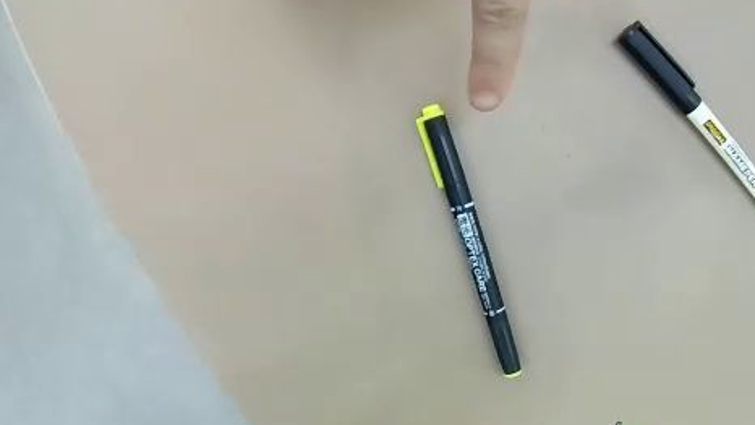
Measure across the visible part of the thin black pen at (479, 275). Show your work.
Real span: about 13.4 cm
Endpoints: (426, 106), (512, 376)
Span in the image = sqrt((512 - 426)^2 + (376 - 106)^2) = 283 px
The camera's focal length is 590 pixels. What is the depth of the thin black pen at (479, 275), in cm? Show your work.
Depth = focal length * real span / span in the image = 590 * 13.4 / 283 = 27.9 cm
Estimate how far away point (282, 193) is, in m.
0.269
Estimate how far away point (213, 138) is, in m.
0.263
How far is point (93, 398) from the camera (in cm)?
117.3
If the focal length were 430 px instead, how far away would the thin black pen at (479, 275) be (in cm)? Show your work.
Depth = focal length * real span / span in the image = 430 * 13.4 / 283 = 20.4 cm
